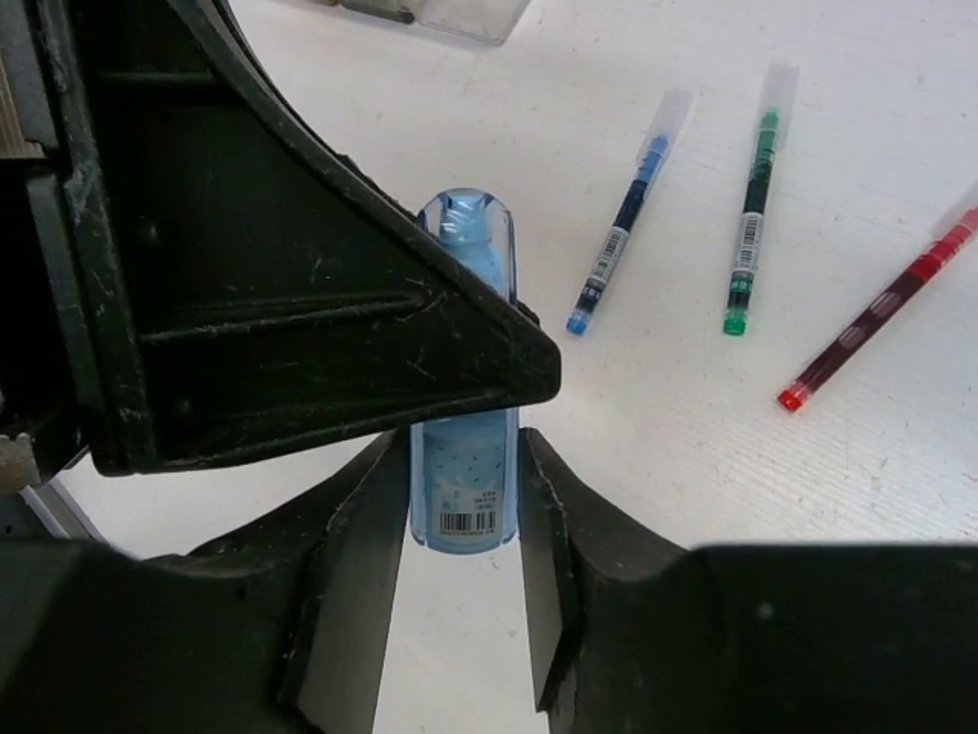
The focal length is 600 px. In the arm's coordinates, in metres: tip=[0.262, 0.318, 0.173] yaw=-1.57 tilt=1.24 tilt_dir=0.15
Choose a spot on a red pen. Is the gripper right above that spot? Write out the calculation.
Red pen: at (871, 321)
Spot straight below the gripper: (464, 442)
Gap right in the image: about 0.120 m
Gap up in the image: about 0.071 m
Image right, in the arm's axes = (cos(yaw), sin(yaw)) = (cos(-1.57), sin(-1.57)) = (0.001, -1.000)
Image up, in the arm's axes = (-sin(yaw), cos(yaw)) = (1.000, 0.001)
Move = gap right * image right + gap up * image up = 0.120 * (0.001, -1.000) + 0.071 * (1.000, 0.001) = (0.071, -0.120) m
New position = tip + move = (0.262, 0.318) + (0.071, -0.120) = (0.333, 0.198) m
Distance to move = sqrt(0.071^2 + (-0.120)^2) = 0.139 m
Lined up (within 0.02 m)? 0.139 >= 0.02, so no
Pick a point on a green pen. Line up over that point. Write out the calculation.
Green pen: at (783, 75)
Spot straight below the gripper: (464, 442)
Gap right in the image: about 0.104 m
Gap up in the image: about 0.208 m
Image right, in the arm's axes = (cos(yaw), sin(yaw)) = (cos(-1.57), sin(-1.57)) = (0.001, -1.000)
Image up, in the arm's axes = (-sin(yaw), cos(yaw)) = (1.000, 0.001)
Move = gap right * image right + gap up * image up = 0.104 * (0.001, -1.000) + 0.208 * (1.000, 0.001) = (0.208, -0.104) m
New position = tip + move = (0.262, 0.318) + (0.208, -0.104) = (0.470, 0.214) m
Distance to move = sqrt(0.208^2 + (-0.104)^2) = 0.233 m
Lined up before the move (within 0.02 m)? 0.233 >= 0.02, so no
